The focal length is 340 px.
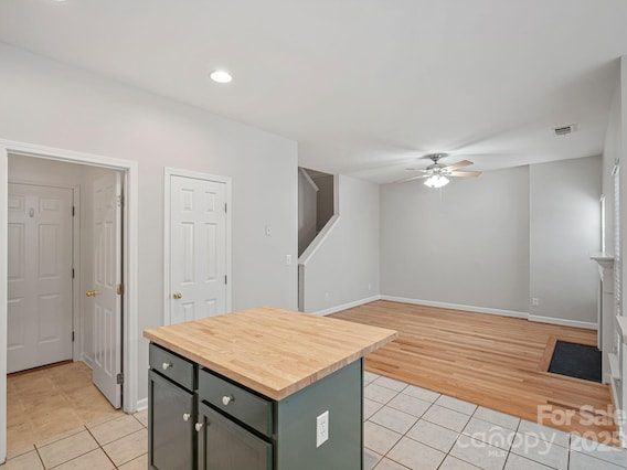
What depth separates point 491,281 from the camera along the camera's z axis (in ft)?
21.2

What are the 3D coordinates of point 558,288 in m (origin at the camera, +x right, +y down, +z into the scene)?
(3.94, 0.86, 5.67)

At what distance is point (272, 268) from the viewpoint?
3964 mm

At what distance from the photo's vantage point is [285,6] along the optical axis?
1814mm

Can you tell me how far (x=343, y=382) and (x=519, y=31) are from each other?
224 centimetres

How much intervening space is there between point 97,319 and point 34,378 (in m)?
0.95

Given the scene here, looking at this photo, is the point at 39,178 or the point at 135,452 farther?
the point at 39,178

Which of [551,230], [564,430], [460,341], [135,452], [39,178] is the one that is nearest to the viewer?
[135,452]

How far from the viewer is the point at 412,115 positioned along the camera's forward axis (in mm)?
3463

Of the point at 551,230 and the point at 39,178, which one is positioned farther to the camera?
the point at 551,230

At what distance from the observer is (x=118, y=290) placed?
9.01 ft

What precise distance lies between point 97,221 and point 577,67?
4179 millimetres

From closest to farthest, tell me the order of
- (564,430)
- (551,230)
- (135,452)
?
(135,452) → (564,430) → (551,230)

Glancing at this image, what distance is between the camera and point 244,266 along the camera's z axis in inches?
143

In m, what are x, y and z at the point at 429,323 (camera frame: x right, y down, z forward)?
(1.92, 1.47, 5.71)

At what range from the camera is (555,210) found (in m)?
5.67

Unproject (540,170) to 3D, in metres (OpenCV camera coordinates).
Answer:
(3.73, -1.07, 5.78)

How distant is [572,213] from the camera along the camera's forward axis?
18.2 feet

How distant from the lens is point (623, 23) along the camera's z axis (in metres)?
2.02

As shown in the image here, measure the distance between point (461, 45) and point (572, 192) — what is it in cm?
460

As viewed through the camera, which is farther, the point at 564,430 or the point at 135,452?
the point at 564,430

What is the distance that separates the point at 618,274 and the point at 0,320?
14.5 feet

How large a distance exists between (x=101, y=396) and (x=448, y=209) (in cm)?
639
